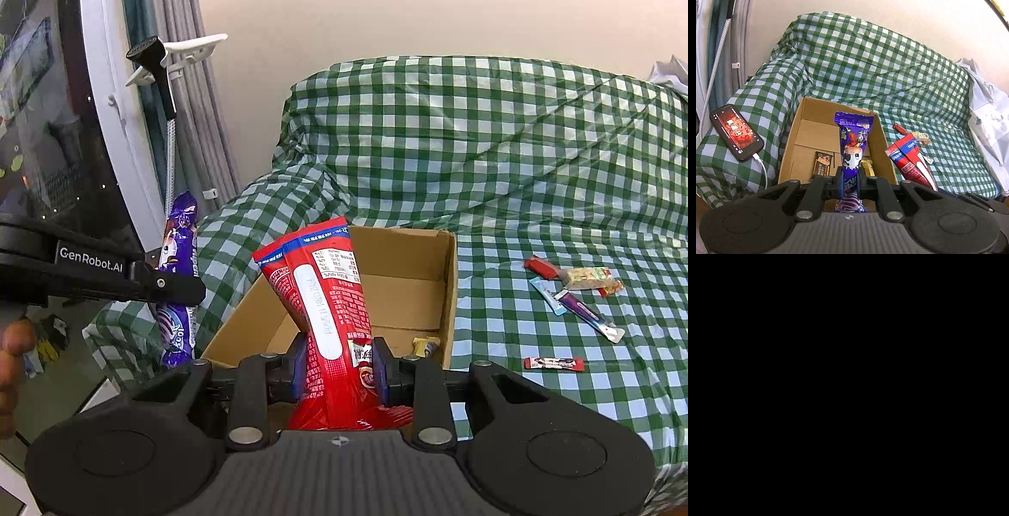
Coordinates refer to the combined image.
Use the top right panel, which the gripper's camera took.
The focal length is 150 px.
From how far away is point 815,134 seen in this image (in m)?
0.531

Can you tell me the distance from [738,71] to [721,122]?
574 mm

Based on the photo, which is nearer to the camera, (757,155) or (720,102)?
(757,155)

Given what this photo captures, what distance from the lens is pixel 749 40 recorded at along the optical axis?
0.726 m

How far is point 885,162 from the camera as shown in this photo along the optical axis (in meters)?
0.430

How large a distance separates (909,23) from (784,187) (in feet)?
3.341

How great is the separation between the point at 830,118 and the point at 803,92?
209 mm

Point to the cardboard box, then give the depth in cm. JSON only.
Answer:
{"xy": [811, 137], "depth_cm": 51.2}

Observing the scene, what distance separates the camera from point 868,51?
72.3 centimetres

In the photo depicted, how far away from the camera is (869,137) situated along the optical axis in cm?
57.8

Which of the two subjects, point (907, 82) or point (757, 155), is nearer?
point (757, 155)

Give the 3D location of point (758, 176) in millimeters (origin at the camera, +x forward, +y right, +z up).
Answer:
(262, -196, -100)

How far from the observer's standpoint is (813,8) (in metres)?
0.667

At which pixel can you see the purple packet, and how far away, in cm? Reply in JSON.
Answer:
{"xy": [853, 143], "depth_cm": 13.5}

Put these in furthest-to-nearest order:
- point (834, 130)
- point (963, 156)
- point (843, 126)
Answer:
point (963, 156) → point (834, 130) → point (843, 126)

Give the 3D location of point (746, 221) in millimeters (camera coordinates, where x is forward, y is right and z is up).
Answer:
(43, -44, -39)

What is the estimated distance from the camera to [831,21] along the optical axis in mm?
625

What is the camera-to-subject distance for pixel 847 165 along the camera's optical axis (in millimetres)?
130

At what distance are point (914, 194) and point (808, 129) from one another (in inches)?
19.67
